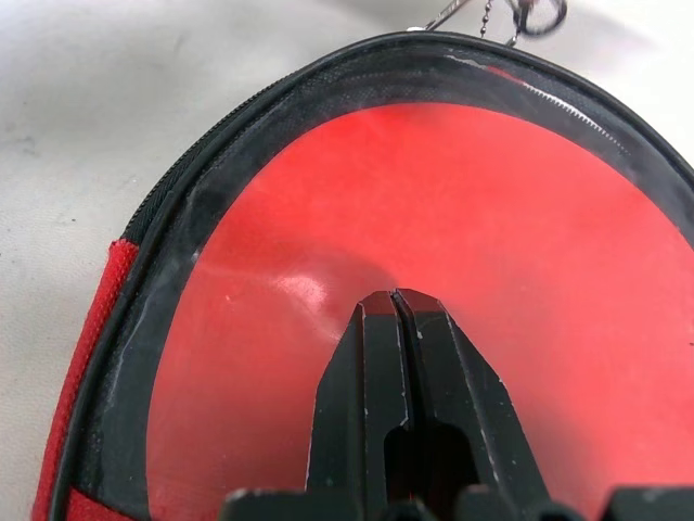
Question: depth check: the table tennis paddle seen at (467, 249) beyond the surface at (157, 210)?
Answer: yep

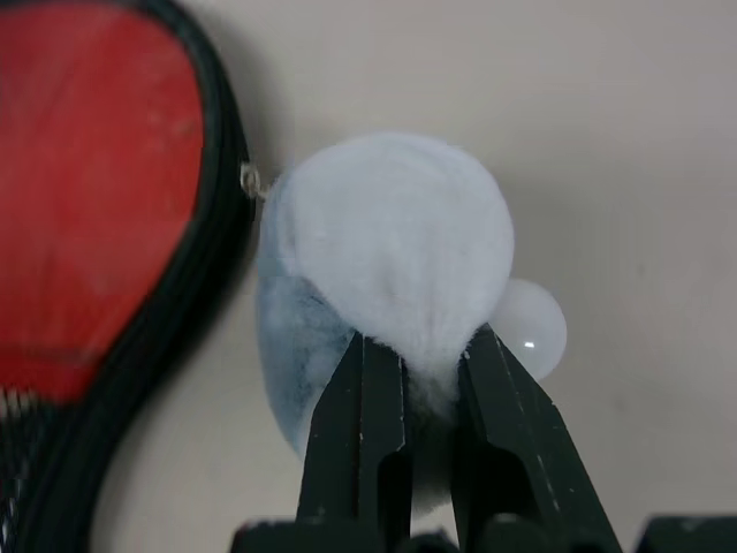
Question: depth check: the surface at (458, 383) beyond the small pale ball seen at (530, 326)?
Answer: nope

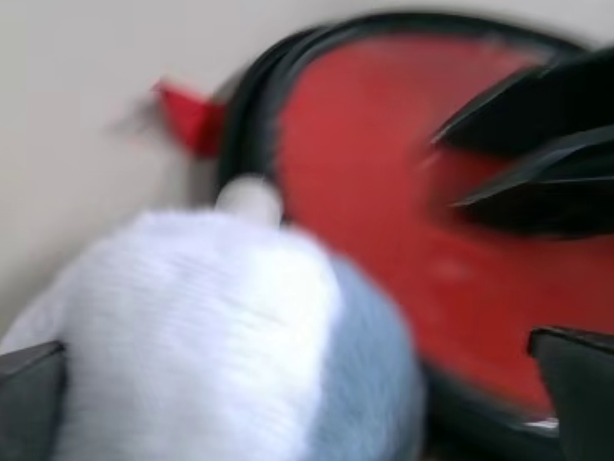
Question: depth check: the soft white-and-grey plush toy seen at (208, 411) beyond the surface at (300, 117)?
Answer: nope

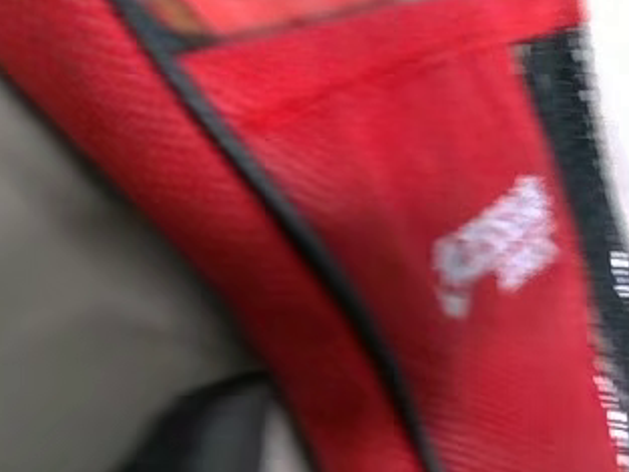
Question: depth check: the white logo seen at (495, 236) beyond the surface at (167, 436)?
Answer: yep

